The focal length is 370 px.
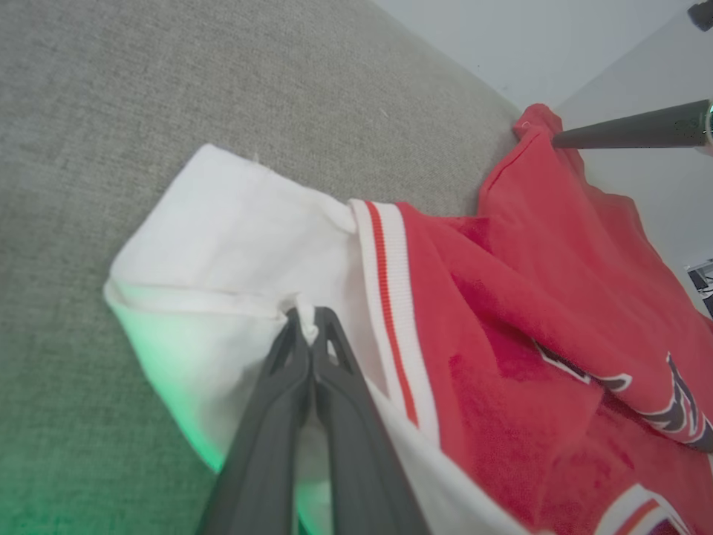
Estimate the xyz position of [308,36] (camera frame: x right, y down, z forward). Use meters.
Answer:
(-0.022, -0.106, 0.162)

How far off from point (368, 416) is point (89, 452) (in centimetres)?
5.8

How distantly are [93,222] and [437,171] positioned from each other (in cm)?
14.4

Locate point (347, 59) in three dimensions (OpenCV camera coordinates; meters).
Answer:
(-0.004, -0.100, 0.172)

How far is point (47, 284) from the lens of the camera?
75 millimetres

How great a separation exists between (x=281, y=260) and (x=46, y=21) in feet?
0.349

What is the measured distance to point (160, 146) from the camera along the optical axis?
0.333 feet

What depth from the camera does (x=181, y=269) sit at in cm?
8.5

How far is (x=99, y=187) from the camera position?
0.288ft

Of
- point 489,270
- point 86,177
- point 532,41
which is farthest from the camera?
point 532,41

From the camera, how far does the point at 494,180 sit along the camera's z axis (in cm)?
19.0

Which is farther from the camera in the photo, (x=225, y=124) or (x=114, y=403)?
(x=225, y=124)

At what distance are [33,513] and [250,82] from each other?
0.452 ft

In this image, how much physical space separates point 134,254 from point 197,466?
5.1 centimetres

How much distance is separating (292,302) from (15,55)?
107mm

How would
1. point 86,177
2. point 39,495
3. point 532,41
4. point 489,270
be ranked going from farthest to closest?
1. point 532,41
2. point 489,270
3. point 86,177
4. point 39,495

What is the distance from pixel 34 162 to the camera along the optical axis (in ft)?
0.269

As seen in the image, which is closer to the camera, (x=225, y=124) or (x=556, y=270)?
(x=225, y=124)

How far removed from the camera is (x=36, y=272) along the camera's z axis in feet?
0.244

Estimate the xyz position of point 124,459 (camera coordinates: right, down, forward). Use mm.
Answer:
(-49, 41, 72)

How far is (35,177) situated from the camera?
3.18 inches

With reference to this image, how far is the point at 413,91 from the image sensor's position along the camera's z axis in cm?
19.4
